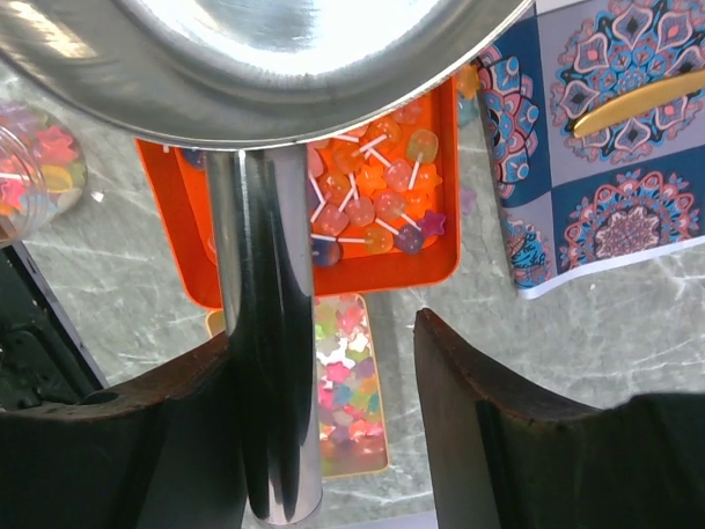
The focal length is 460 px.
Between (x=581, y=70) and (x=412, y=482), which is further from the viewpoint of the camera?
(x=412, y=482)

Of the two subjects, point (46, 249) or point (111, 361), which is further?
point (111, 361)

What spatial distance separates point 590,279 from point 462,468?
1.133ft

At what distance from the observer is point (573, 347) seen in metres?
0.404

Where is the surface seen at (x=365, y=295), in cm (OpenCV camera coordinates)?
(1.1, 2.6, 37.4)

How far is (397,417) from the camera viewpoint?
0.440 metres

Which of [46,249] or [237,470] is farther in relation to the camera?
[46,249]

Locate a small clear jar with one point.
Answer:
[22,171]

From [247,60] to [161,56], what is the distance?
15 mm

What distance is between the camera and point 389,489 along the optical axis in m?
0.491

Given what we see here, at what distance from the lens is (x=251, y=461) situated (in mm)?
107

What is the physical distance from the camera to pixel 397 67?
83 millimetres

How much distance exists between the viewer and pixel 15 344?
0.381m

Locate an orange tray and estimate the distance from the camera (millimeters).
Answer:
(177, 241), 294 millimeters

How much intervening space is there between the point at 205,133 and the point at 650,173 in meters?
0.348

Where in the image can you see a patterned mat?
(606,137)

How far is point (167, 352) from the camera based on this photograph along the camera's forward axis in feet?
1.306

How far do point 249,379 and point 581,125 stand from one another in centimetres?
29.7

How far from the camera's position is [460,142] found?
1.039ft

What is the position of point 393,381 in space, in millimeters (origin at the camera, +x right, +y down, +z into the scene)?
(37, 108, 419)
